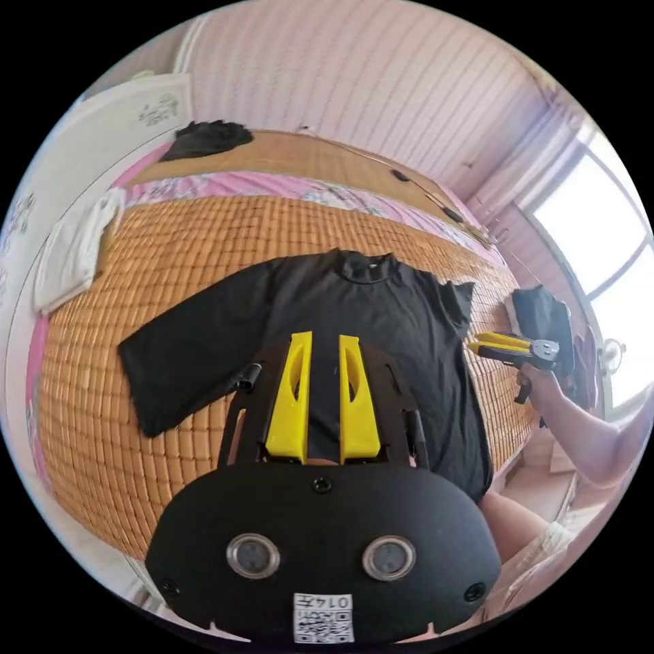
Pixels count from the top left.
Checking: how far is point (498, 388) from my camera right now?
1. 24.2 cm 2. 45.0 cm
2. 45.0 cm
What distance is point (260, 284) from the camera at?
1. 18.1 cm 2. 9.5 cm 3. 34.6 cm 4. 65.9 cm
3. 34.6 cm
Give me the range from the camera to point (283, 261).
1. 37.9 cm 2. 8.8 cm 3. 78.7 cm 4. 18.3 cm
1. 37.9 cm
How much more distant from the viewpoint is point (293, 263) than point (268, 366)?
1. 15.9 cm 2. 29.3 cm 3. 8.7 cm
2. 29.3 cm
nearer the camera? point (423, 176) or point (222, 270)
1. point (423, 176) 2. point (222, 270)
2. point (222, 270)
